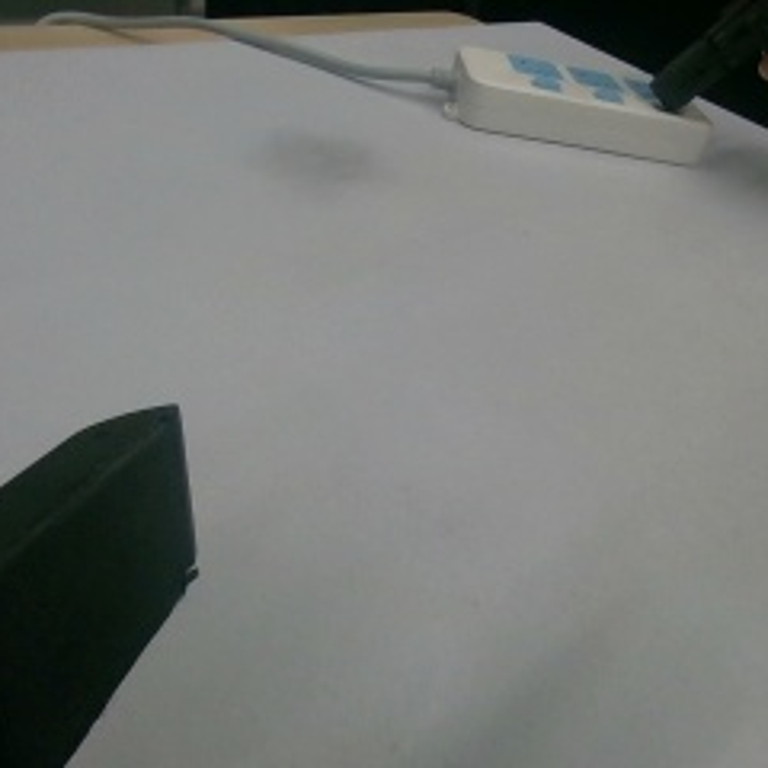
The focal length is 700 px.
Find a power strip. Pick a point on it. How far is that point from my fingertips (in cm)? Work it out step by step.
Where the fingertips would meet: pixel (517, 430), depth: about 11.4 cm
Power strip: pixel (529, 97), depth: about 41.3 cm
Ahead = object depth - fingertip depth = 41.3 - 11.4 = 29.9 cm
Right of the fingertips: about 3.3 cm
Down from the fingertips: about -17.8 cm
Straight-line distance = sqrt(ahead^2 + right^2 + down^2) = sqrt(29.9^2 + 3.3^2 + (-17.8)^2) = 35.0 cm
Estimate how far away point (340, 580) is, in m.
0.179
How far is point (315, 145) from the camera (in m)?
0.359
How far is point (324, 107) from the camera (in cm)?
39.7
